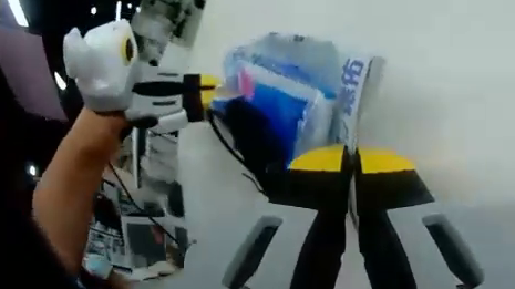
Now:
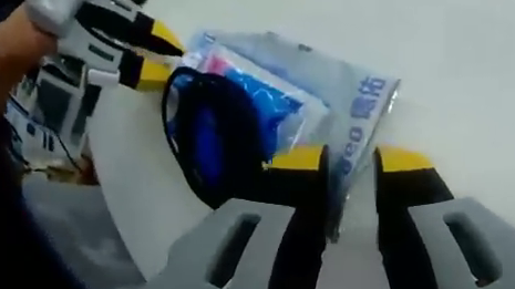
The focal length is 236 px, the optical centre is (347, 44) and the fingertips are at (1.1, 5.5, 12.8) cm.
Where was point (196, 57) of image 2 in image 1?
[231, 78]
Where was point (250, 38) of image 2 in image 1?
[263, 41]
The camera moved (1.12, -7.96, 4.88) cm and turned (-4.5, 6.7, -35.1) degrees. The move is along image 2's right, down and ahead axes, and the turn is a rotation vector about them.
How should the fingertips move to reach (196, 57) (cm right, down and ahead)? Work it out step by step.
Same point in image 1: (231, 78)
Lens distortion: noticeable, but triangulation still works here
Corrected for the turn = (231, 78) rotated by (4.5, -6.7, 35.1) degrees = (203, -24)
Shift in y = -24 - 57 = -81 px
Pixels from centre = -24 - 44 = -68 px
Depth = (focal length × move down - pixels from centre × move ahead) / shift = (236 × (-7.96) - (-68) × 4.88) / (-81) = (-1878.56 - (-331.84)) / (-81) = -1546.72 / (-81) = 19.1 cm
Right of the camera ≈ -14.4 cm
Down from the camera ≈ 1.2 cm
From the fingertips = (right, down, depth) - fingertips = (-14.4, 1.2, 19.1) - (1.1, 5.5, 12.8) = (-15.5, -4.3, 6.3) cm
Between the fingers? no
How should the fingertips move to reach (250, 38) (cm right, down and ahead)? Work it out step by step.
Same point in image 1: (263, 41)
Lens distortion: small
Corrected for the turn = (263, 41) rotated by (4.5, -6.7, 35.1) degrees = (255, -36)
Shift in y = -36 - 38 = -74 px
Pixels from centre = -36 - 44 = -80 px
Depth = (focal length × move down - pixels from centre × move ahead) / shift = (236 × (-7.96) - (-80) × 4.88) / (-74) = (-1878.56 - (-390.4)) / (-74) = -1488.16 / (-74) = 20.1 cm
Right of the camera ≈ -8.8 cm
Down from the camera ≈ -0.6 cm
From the fingertips = (right, down, depth) - fingertips = (-8.8, -0.6, 20.1) - (1.1, 5.5, 12.8) = (-9.9, -6.1, 7.3) cm
Between the fingers? no
